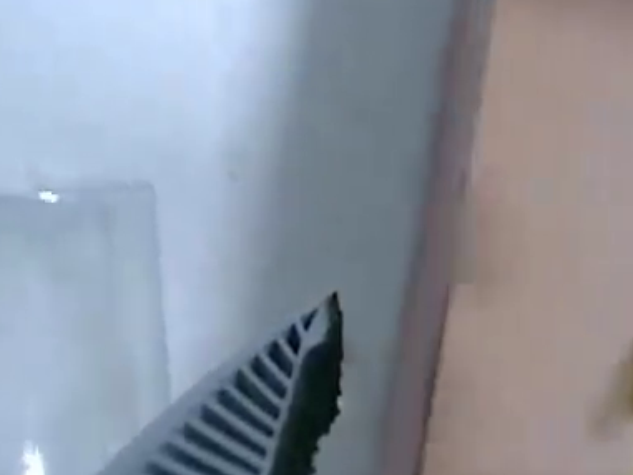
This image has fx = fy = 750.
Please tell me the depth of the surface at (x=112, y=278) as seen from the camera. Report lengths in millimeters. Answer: 154
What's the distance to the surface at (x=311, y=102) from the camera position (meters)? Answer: 0.156
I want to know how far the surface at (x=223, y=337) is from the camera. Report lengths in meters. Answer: 0.154
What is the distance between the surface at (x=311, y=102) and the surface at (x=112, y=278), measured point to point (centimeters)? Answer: 5.3
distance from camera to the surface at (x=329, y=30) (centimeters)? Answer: 15.7
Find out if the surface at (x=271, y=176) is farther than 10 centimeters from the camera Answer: yes
